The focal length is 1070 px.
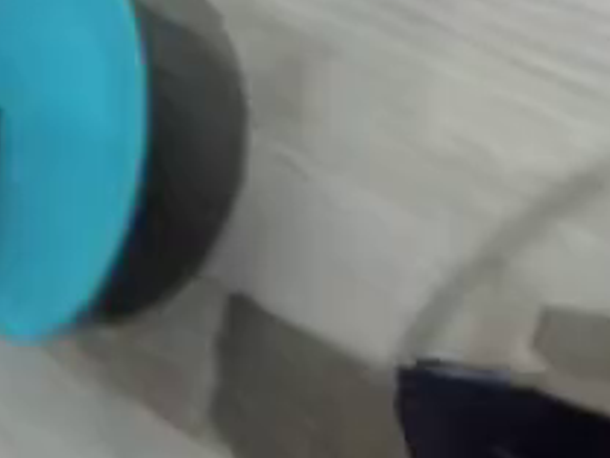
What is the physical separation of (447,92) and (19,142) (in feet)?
0.413

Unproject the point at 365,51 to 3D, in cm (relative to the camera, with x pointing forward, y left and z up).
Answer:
(30.0, -1.5, 4.7)

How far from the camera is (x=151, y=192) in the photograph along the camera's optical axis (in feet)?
1.062

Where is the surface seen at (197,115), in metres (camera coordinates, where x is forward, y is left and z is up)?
(0.318, 0.032, 0.033)

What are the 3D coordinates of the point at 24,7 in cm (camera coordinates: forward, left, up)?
(32.1, 8.4, 6.7)

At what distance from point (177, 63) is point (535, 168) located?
10.7 centimetres

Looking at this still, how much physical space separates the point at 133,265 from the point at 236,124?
0.177 feet

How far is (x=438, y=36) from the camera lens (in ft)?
0.961

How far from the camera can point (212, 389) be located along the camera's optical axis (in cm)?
31.7

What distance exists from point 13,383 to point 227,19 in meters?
0.136

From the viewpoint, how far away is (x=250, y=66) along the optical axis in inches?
12.26

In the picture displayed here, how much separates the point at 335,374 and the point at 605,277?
0.075 m

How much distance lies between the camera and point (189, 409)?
0.320 metres

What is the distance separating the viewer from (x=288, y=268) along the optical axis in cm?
30.8

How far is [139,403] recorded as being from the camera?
0.327m

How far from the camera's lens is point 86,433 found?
0.334m

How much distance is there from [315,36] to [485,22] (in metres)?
0.046

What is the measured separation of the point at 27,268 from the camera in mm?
311
